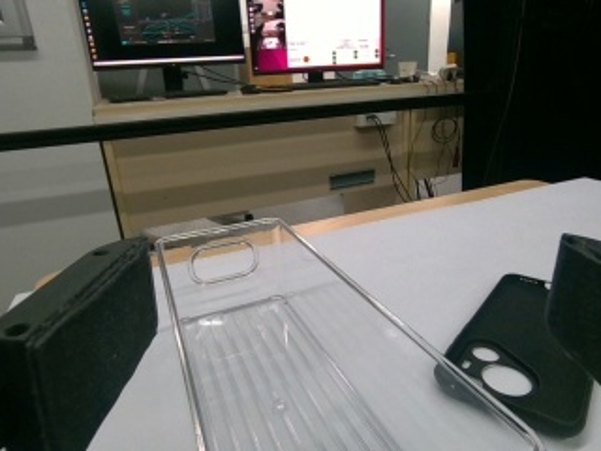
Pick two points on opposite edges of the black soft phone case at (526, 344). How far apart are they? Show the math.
True span ≈ 9.4 cm
Opposite edges: (480, 307), (589, 395)
Span in pixels = √((589 − 480)² + (395 − 307)²) = 140 px
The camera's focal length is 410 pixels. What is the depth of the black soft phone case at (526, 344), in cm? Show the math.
Distance from the camera = focal length × true span / span in pixels = 410 × 9.4 / 140 = 27.5 cm
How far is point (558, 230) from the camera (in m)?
0.469
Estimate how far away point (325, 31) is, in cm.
176.7
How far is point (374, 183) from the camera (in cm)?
174.4
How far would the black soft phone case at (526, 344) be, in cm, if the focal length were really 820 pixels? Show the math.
Distance from the camera = focal length × true span / span in pixels = 820 × 9.4 / 140 = 55.1 cm
